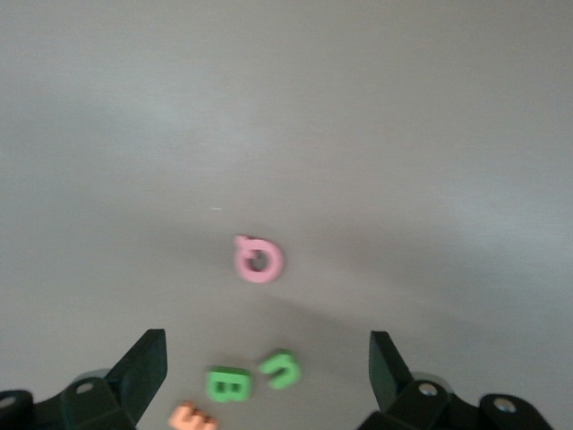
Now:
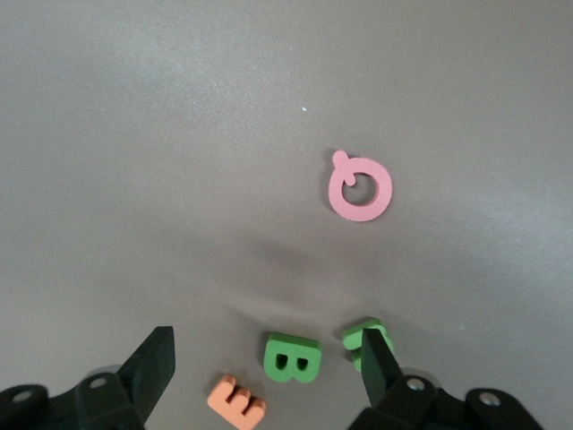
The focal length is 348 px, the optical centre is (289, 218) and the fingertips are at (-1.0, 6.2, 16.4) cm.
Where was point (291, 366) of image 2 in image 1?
[228, 390]
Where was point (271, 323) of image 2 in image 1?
[209, 359]
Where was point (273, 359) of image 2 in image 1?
[214, 386]
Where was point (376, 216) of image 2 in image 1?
[271, 279]
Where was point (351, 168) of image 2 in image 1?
[250, 248]
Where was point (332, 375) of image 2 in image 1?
[259, 395]
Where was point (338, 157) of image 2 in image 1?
[241, 240]
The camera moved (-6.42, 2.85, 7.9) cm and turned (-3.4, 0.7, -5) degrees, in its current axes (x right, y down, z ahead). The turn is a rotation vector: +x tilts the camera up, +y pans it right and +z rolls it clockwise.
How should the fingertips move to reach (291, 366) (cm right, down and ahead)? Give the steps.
Same point in image 1: (228, 390)
Lens distortion: small
With the camera's turn undone = (228, 390) rotated by (3.4, -0.7, 5) degrees = (212, 359)
Disparity in x = 212 − 291 = -79 px
Pixels from centre = 212 − 289 = -77 px
Depth = (focal length × move right − pixels from centre × move ahead) / disparity = (348 × (-6.42) − (-77) × 7.9) / (-79) = (-2234.16 − (-608.3)) / (-79) = -1625.86 / (-79) = 20.6 cm
Right of the camera = (x − centre x) × depth / focal length = (291 − 289) × 20.6 / 348 = 0.1 cm
Down from the camera = (y − centre y) × depth / focal length = (366 − 218) × 20.6 / 348 = 8.8 cm
From the fingertips = (right, down, depth) − fingertips = (0.1, 8.8, 20.6) − (-1.0, 6.2, 16.4) = (1.1, 2.6, 4.2) cm
If I closed now, would that point be between the fingertips? no
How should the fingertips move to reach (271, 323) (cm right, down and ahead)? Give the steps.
Same point in image 1: (209, 359)
Lens distortion: small
With the camera's turn undone = (209, 359) rotated by (3.4, -0.7, 5) degrees = (195, 328)
Disparity in x = 195 − 271 = -76 px
Pixels from centre = 195 − 289 = -94 px
Depth = (focal length × move right − pixels from centre × move ahead) / disparity = (348 × (-6.42) − (-94) × 7.9) / (-76) = (-2234.16 − (-742.6)) / (-76) = -1491.56 / (-76) = 19.6 cm
Right of the camera = (x − centre x) × depth / focal length = (271 − 289) × 19.6 / 348 = -1.0 cm
Down from the camera = (y − centre y) × depth / focal length = (323 − 218) × 19.6 / 348 = 5.9 cm
From the fingertips = (right, down, depth) − fingertips = (-1.0, 5.9, 19.6) − (-1.0, 6.2, 16.4) = (0.0, -0.3, 3.2) cm
If I closed now, would that point be between the fingertips? no
